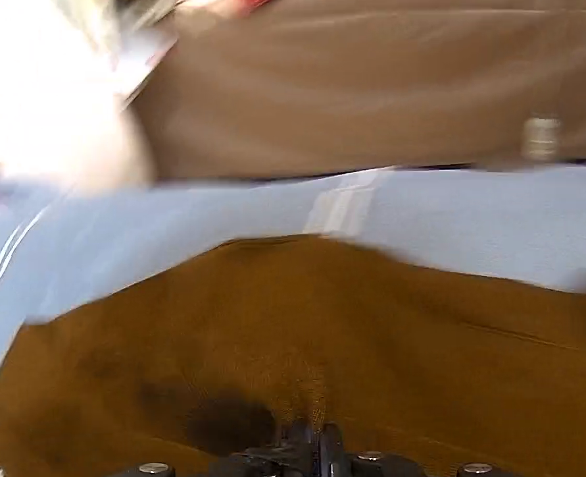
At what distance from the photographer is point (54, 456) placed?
0.736 ft

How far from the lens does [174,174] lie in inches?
48.35

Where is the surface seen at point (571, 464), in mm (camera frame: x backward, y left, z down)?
(-159, -116, 90)

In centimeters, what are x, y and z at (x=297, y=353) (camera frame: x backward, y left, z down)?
(-23.6, -0.2, 5.7)

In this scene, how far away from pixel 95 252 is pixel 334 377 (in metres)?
0.216

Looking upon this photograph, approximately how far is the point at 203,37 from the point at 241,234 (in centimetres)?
78.3

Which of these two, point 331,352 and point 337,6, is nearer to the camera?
point 331,352

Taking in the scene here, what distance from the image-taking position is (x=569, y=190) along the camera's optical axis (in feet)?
0.875

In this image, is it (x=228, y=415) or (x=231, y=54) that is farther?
(x=231, y=54)

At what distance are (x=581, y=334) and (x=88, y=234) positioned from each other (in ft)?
1.145

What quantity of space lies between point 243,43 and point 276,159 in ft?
0.980

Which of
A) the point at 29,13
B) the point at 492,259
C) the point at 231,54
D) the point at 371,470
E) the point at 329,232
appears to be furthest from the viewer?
the point at 231,54

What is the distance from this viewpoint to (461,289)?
237 millimetres

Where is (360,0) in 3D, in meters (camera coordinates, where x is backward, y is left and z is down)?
(-0.827, -0.121, -0.453)

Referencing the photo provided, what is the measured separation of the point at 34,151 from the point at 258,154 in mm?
544

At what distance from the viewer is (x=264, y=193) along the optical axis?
0.341 metres

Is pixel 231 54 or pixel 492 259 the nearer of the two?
pixel 492 259

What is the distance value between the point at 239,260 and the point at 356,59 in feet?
2.463

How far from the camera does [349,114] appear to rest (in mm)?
1014

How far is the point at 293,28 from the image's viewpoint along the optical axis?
897mm

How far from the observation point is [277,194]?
1.101 ft

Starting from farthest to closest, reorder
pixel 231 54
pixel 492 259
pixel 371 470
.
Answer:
1. pixel 231 54
2. pixel 492 259
3. pixel 371 470

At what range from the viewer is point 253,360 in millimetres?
239
